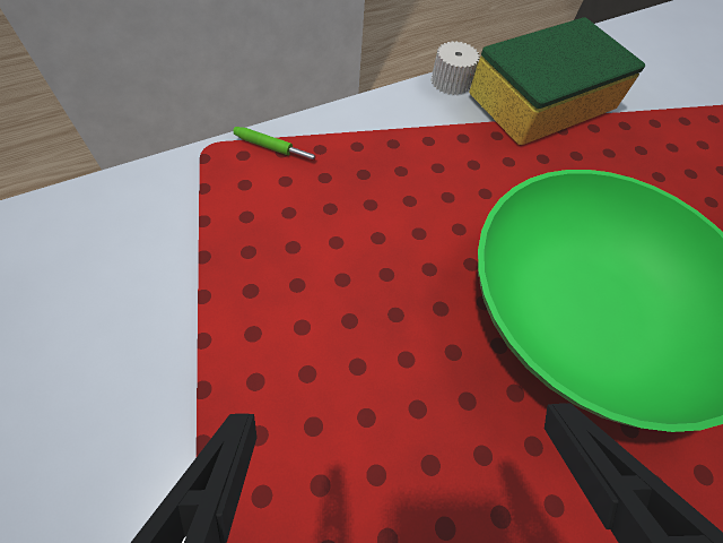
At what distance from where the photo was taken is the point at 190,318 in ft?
0.763

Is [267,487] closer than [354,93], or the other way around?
[267,487]

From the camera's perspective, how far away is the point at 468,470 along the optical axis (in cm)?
20.1

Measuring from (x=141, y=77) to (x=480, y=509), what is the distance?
4.396 feet

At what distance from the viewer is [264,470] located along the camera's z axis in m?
0.196

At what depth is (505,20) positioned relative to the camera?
2085 mm

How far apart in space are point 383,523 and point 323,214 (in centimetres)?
16.6

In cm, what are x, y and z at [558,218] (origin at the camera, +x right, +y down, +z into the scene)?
(11.7, -3.1, 26.2)

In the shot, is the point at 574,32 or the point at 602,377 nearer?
the point at 602,377

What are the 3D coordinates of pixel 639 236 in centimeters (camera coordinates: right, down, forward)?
(16.3, -2.0, 25.9)

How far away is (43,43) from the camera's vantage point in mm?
1022

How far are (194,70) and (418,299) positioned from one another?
4.134 feet

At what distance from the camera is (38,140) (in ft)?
5.006

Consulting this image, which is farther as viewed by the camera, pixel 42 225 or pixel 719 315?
pixel 42 225

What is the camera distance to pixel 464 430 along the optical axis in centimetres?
21.0

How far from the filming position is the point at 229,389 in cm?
21.3

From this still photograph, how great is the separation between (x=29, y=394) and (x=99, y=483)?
5.7 cm
